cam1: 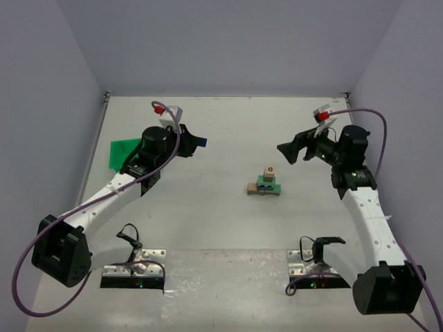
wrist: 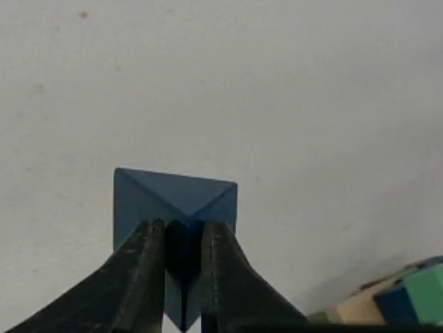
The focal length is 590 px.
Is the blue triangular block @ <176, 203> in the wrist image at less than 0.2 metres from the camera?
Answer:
yes
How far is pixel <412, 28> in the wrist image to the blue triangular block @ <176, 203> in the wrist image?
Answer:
0.513 metres or so.
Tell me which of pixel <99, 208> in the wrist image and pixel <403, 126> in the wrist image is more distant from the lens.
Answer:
Pixel <403, 126> in the wrist image sits farther back.
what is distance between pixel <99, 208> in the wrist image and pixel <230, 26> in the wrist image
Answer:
Around 0.199 metres, point to point.
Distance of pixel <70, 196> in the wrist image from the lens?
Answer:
Its depth is about 0.375 metres.
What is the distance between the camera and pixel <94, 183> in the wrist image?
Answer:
The depth is 0.385 metres.
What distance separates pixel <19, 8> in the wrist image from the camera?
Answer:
The camera is 0.408 metres from pixel <19, 8> in the wrist image.
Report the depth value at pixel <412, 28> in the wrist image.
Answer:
The depth is 0.594 metres.
